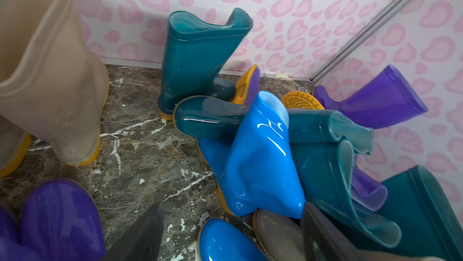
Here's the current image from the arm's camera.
(1) If every pixel's x were replaced by width minus x, which side would the shiny purple rubber rain boot at (62, 230) land on, right or left?
Solution: right
(2) To move the shiny purple rubber rain boot at (62, 230) to the centre of the picture, should it be slid right or left?
Solution: right
(3) For the quickest grab of the beige boot at (44, 83), should the gripper parked at the left or right edge of the picture be used?
Solution: left
(4) Trimming the picture strip by strip from its top, does the shiny purple rubber rain boot at (62, 230) survive longer than the beige boot at (44, 83)?
Solution: yes
